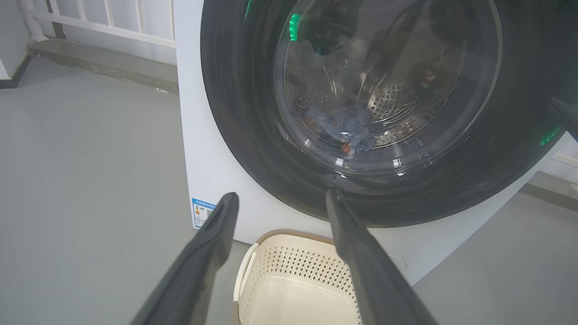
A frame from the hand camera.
- What's the z-distance of the spot at x=77, y=272 from the camera? A rough figure will do. Reply in plain English.
- The spot at x=77, y=272 sits about 44 centimetres away.
- Q: distance between the spot at x=449, y=138 and the spot at x=403, y=235? A rough figure will do. Reply in plain English.
- That's roughly 22 centimetres.
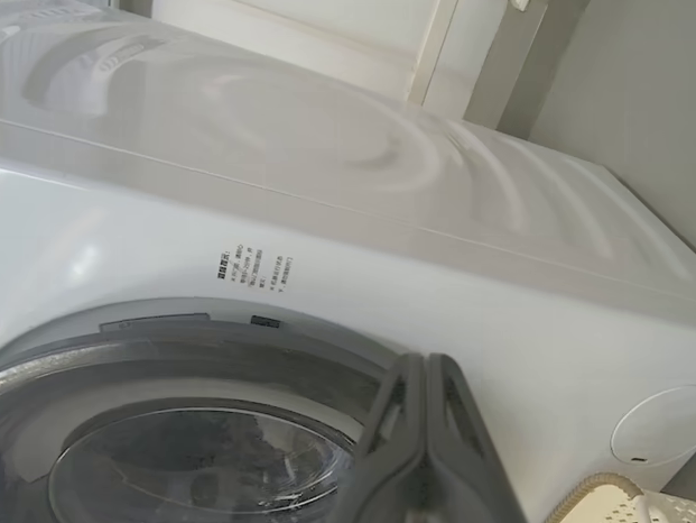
- What's the z-distance of the spot at x=625, y=305 from the camera? A rough figure will do. Reply in plain English.
- The spot at x=625, y=305 sits about 40 centimetres away.
- Q: distance between the spot at x=345, y=369 and the spot at x=43, y=229? A rough figure will do. Reply in plain English.
- That's roughly 21 centimetres.
